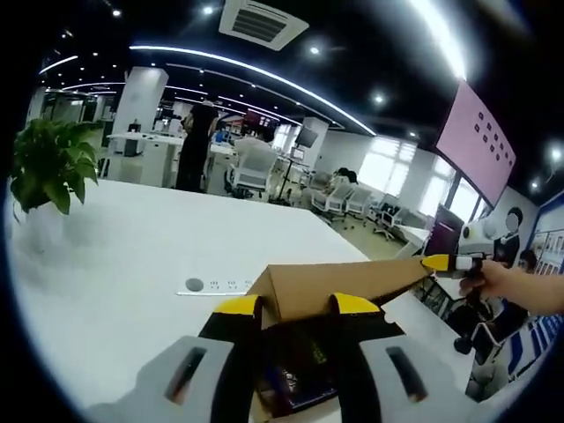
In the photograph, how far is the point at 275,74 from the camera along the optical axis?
119.75 inches

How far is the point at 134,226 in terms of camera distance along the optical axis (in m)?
0.401

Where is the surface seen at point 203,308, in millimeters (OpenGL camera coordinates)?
(-171, -180, -291)

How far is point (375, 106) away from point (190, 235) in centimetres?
452.2

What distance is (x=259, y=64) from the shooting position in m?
2.978

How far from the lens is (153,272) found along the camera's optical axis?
307 mm

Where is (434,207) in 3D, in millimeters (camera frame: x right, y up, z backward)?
(3387, 163, -3541)

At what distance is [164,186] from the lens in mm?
2553

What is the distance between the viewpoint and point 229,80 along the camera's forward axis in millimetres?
4128

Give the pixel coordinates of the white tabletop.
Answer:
(132,256)

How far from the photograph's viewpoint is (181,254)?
402 millimetres

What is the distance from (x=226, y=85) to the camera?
456.9 cm

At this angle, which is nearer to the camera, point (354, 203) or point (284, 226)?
point (284, 226)

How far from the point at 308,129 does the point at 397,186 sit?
9.474 feet

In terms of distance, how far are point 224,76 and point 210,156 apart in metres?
3.032

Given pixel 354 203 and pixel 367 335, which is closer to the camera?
pixel 367 335

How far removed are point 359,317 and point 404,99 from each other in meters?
4.039

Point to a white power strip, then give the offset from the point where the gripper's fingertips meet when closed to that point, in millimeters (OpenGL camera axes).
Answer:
(226,285), offset (-147, -109, -249)

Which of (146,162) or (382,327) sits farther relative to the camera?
(146,162)
